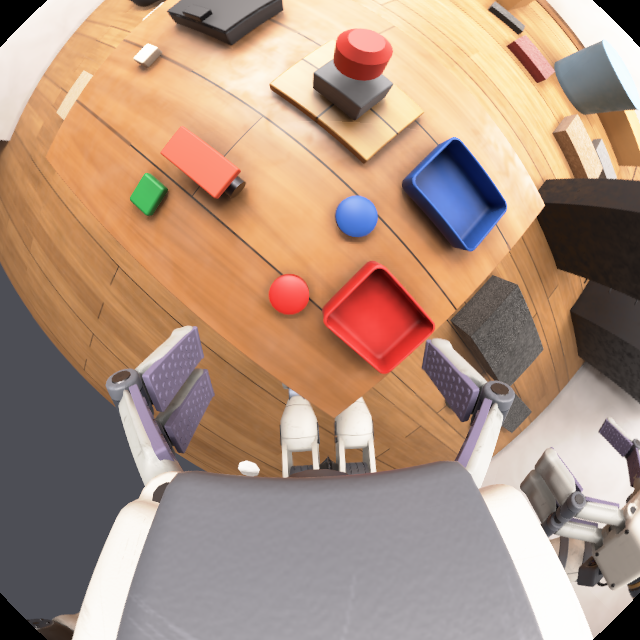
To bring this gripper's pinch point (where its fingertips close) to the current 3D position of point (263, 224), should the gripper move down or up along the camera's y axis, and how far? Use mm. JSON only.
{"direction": "up", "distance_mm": 123}

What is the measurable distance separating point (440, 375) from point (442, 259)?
0.208 m

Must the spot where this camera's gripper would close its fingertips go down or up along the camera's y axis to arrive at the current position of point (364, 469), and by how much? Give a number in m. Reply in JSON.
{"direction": "down", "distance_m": 0.369}

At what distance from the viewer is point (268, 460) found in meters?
1.481

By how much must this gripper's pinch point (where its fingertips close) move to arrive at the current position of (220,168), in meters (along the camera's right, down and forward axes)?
(-0.087, -0.157, 0.056)

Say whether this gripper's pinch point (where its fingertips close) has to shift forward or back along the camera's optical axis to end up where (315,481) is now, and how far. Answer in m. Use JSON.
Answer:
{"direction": "back", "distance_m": 0.111}

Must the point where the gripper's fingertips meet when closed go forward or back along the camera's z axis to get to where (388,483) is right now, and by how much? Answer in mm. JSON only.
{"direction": "back", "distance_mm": 112}

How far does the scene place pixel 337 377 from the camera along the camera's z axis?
0.325 m

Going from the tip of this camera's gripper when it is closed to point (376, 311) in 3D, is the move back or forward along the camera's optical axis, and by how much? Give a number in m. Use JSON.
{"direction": "forward", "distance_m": 0.160}

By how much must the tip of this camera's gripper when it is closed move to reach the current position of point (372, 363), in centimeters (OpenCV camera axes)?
(6.2, 2.8, 14.8)

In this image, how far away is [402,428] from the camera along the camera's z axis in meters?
1.415

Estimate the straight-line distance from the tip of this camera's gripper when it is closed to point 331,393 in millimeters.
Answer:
219

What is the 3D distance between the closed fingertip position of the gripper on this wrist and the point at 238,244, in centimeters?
18.6

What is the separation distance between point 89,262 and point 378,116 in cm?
153.2

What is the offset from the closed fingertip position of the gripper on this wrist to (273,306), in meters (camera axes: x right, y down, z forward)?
(-0.048, -0.036, 0.144)

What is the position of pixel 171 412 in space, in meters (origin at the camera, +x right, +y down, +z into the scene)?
(-0.067, 0.042, 0.095)

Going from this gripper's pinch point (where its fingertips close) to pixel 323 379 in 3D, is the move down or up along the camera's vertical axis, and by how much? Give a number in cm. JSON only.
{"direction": "down", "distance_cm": 5.7}

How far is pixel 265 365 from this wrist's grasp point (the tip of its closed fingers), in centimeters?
19.9

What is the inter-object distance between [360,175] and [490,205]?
168mm

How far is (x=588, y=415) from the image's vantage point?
3.624 ft
